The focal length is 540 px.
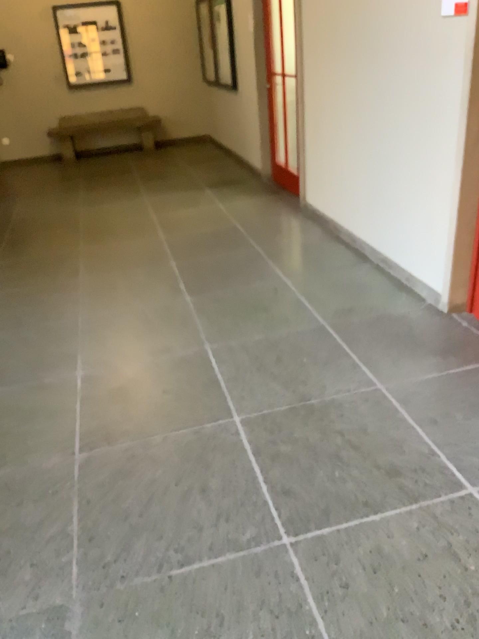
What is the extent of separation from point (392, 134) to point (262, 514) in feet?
8.07

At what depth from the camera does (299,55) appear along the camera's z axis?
4.67 m

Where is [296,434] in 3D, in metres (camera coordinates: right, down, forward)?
(0.25, 0.51, 2.26)

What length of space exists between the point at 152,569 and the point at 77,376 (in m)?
1.31

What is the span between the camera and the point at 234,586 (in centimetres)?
165

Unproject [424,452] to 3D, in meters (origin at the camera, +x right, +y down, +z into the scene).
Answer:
(0.73, 0.54, 2.10)

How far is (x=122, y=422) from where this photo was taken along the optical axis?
8.00 feet

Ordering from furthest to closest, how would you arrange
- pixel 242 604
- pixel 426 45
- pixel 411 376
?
1. pixel 426 45
2. pixel 411 376
3. pixel 242 604

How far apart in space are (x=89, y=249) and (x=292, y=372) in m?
2.61

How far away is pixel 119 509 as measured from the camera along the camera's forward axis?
198 centimetres

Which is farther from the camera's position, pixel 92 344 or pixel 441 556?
pixel 92 344

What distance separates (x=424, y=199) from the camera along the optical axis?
3.08 meters

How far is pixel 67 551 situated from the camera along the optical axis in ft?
5.98

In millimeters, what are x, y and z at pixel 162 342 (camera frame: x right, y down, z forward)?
(-437, 168, 3074)

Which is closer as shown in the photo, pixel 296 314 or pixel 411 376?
pixel 411 376

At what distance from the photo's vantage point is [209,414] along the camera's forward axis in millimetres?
2439

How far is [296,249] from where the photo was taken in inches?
165

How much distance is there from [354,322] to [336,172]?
1.67 metres

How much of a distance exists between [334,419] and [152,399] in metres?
0.87

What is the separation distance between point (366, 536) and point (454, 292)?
66.1 inches

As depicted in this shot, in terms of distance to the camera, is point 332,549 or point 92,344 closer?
point 332,549

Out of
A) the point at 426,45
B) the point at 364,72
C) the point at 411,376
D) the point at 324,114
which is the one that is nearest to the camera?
the point at 411,376

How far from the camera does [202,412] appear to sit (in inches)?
96.9
